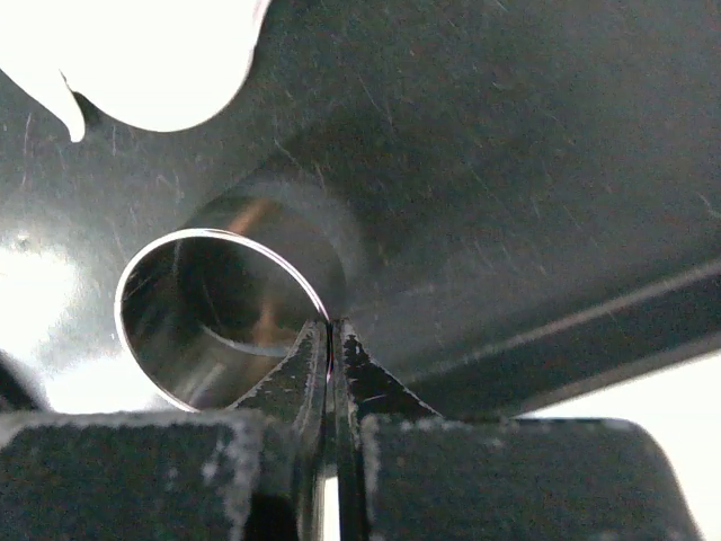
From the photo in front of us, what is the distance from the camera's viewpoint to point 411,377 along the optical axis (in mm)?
199

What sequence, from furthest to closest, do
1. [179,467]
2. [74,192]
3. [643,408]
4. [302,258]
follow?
[643,408] > [74,192] > [302,258] > [179,467]

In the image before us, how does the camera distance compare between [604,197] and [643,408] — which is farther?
[643,408]

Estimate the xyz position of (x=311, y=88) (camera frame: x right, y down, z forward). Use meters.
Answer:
(-0.016, -0.058, 0.154)

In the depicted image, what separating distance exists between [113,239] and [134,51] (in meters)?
0.067

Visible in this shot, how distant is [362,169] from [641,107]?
0.295ft

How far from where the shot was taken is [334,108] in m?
0.157

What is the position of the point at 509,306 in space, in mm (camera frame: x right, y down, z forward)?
(56, 13, 186)

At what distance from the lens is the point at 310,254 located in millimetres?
151

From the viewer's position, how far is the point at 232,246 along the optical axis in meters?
0.169

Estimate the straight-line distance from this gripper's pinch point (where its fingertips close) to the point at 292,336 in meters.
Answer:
0.034

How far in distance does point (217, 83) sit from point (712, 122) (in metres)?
0.157

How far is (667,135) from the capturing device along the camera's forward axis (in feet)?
0.527

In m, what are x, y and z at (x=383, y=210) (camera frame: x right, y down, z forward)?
(0.008, -0.021, 0.171)

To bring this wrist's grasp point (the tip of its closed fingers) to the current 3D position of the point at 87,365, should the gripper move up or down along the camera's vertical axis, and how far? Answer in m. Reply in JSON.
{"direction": "down", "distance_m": 0.023}

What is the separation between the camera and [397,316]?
0.615ft

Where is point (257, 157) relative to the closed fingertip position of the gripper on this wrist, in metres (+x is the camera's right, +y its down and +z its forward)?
(-0.026, -0.056, 0.014)

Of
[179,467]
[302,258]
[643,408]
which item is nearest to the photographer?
[179,467]

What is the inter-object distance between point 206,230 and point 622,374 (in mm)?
150

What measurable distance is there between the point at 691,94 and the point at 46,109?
20.8 cm

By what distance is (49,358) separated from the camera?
197 mm

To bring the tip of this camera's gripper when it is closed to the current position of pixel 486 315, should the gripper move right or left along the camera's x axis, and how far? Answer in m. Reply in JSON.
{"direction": "right", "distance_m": 0.057}

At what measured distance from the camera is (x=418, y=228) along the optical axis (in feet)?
0.569

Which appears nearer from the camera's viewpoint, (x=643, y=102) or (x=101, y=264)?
(x=643, y=102)

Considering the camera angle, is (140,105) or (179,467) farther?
(140,105)

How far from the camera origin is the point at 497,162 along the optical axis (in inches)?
6.46

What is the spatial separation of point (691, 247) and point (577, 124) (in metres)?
0.063
